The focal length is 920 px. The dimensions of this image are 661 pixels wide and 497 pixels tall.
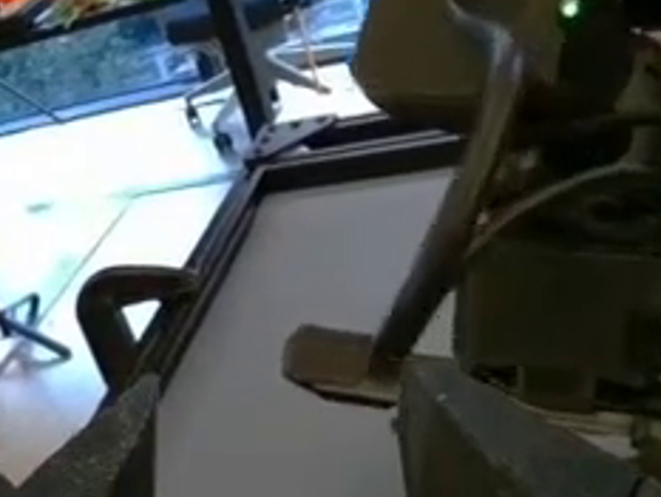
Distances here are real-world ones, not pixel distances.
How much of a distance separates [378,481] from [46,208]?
2.905 meters

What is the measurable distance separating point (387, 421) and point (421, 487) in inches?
13.06

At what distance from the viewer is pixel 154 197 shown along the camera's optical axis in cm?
294.6

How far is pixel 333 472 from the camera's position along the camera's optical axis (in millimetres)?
402

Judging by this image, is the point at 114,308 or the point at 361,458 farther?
the point at 114,308

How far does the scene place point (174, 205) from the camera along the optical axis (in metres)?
2.841

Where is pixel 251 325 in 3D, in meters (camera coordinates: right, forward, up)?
(-0.046, 0.517, -0.043)

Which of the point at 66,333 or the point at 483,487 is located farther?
the point at 66,333

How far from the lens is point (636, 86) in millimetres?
308

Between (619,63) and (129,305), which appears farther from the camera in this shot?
(129,305)

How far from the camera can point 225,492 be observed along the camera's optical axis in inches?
15.97

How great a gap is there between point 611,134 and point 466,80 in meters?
0.063

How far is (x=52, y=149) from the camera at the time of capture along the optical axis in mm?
3564

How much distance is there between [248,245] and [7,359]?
1888 millimetres

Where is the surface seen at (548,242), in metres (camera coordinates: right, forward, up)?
(0.057, 0.261, 0.002)

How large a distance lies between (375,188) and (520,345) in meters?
0.367

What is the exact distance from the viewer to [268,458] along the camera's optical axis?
1.379 feet

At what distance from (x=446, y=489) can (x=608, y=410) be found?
0.224 metres

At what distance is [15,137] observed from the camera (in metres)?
3.641

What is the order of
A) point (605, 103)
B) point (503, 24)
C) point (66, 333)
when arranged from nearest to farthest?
point (503, 24) → point (605, 103) → point (66, 333)

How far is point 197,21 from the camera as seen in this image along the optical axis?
2737mm

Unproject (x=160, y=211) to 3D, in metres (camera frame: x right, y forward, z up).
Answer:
(-0.540, 2.847, 0.116)

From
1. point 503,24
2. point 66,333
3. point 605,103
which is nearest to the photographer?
point 503,24
